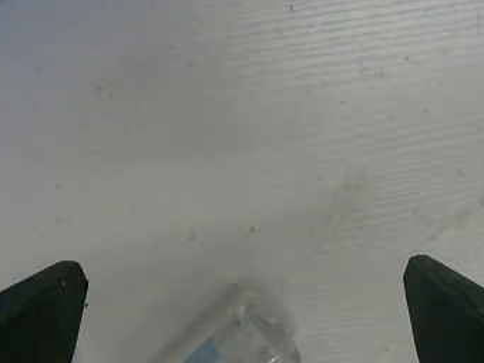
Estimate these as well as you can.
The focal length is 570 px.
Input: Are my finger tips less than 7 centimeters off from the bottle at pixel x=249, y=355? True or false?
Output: False
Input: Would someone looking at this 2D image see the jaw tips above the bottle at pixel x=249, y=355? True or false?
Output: True
